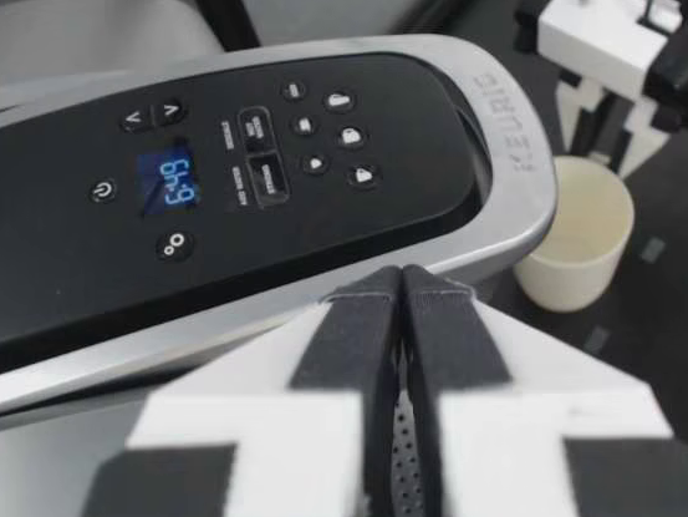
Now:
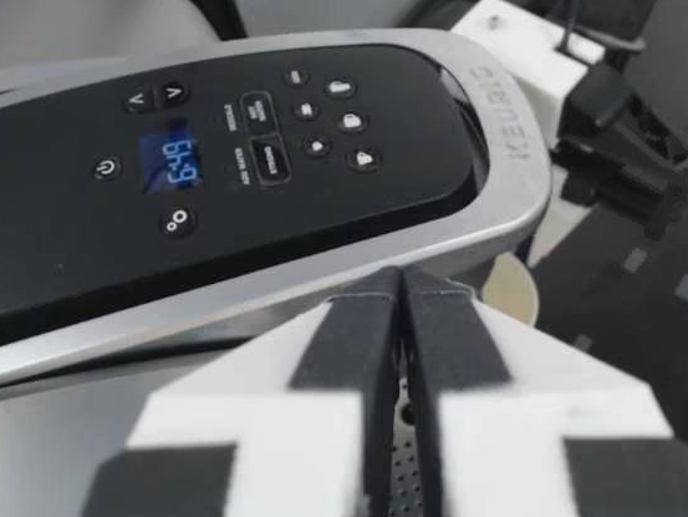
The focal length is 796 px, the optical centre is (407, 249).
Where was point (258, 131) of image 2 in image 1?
[255, 149]
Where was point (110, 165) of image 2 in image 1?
[106, 187]
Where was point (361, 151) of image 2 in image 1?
[360, 167]
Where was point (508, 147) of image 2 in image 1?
[511, 159]
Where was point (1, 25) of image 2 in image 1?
[0, 40]
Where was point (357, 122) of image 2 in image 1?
[356, 137]
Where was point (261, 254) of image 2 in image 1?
[260, 277]
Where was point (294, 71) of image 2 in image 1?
[292, 84]
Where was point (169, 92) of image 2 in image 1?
[166, 110]
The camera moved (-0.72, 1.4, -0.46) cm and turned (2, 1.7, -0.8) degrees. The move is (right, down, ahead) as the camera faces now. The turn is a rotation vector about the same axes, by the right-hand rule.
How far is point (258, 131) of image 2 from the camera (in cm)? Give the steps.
In image 1: (255, 149)
Lens distortion: small
Corrected for the turn = (255, 149) rotated by (-2, -1.7, 0.8) degrees = (232, 174)
Shift in y = 174 − 131 = 43 px
Pixels from centre = 174 − 249 = -75 px
Depth = (focal length × move down − pixels from centre × move ahead) / shift = (796 × 1.4 − (-75) × (-0.46)) / 43 = (1114.4 − 34.5) / 43 = 1079.9 / 43 = 25.1 cm
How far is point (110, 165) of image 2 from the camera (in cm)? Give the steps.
In image 1: (106, 187)
Lens distortion: small
Corrected for the turn = (106, 187) rotated by (-2, -1.7, 0.8) degrees = (80, 210)
Shift in y = 210 − 165 = 45 px
Pixels from centre = 210 − 249 = -39 px
Depth = (focal length × move down − pixels from centre × move ahead) / shift = (796 × 1.4 − (-39) × (-0.46)) / 45 = (1114.4 − 17.94) / 45 = 1096.46 / 45 = 24.4 cm
